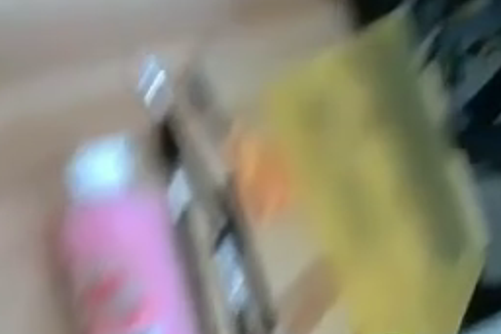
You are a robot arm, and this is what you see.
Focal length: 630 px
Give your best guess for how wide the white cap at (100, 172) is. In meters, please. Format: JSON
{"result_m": 0.034}
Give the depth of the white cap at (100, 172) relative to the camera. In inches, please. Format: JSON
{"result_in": 11.6}
